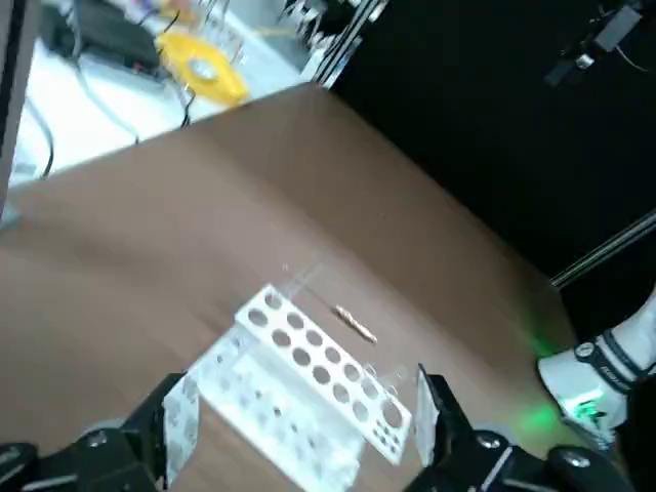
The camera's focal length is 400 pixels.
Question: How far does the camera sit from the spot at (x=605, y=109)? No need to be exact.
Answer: 1214 millimetres

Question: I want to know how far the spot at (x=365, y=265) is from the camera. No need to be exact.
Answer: 791 millimetres

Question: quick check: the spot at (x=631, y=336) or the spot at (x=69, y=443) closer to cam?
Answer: the spot at (x=69, y=443)

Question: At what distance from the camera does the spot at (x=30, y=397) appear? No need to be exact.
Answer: 340 millimetres

